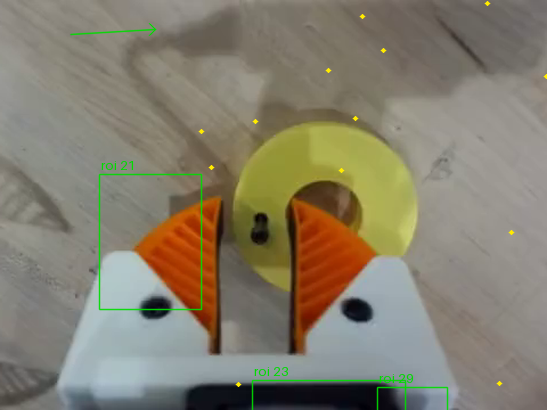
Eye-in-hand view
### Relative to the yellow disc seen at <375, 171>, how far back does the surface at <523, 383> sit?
around 58 millimetres

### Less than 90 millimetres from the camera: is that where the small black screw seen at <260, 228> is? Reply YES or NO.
NO

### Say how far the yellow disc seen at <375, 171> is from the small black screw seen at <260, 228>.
around 61 millimetres

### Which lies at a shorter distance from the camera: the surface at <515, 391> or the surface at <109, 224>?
the surface at <109, 224>

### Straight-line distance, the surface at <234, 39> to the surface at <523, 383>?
around 257 millimetres

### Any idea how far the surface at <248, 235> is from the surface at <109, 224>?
around 80 millimetres

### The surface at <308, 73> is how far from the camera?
around 202 millimetres

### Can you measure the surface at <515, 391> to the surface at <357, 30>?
around 229 millimetres

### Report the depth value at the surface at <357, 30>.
around 197 millimetres

